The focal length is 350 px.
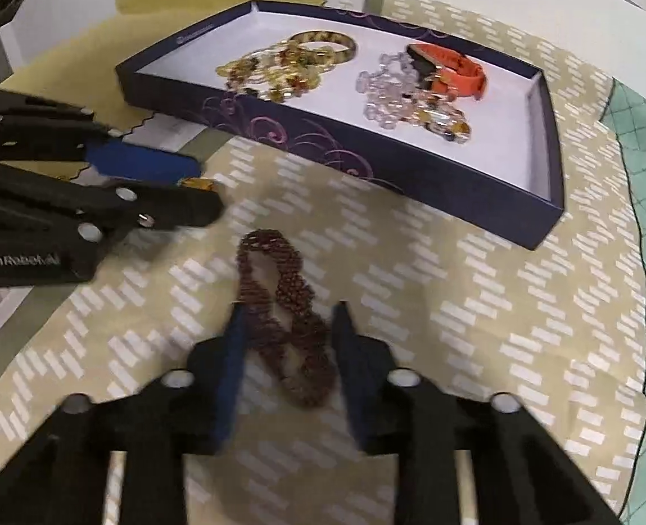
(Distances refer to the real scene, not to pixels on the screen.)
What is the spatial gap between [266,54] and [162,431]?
0.886 ft

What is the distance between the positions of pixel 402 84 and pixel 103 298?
0.23 meters

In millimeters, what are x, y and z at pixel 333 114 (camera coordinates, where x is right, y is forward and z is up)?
(8, 204, 92)

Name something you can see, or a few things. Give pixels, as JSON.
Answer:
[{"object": "maroon beaded bracelet", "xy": [285, 299]}]

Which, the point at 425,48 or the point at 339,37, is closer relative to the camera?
the point at 425,48

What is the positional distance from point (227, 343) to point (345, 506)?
6.8 centimetres

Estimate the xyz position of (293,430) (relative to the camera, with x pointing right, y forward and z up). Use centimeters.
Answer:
(-0.9, 10.8, -5.8)

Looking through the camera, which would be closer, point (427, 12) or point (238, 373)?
point (238, 373)

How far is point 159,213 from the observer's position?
12.0 centimetres

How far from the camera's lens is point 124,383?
110 millimetres

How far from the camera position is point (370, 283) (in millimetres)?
142

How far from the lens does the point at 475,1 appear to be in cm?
26.3

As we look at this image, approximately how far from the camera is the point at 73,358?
0.11 meters

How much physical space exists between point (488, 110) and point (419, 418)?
234 millimetres

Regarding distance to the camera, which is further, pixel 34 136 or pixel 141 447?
pixel 34 136

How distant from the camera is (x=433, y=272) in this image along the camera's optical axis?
145 millimetres

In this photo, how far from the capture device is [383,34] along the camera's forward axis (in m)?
0.26

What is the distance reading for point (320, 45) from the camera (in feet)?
0.88
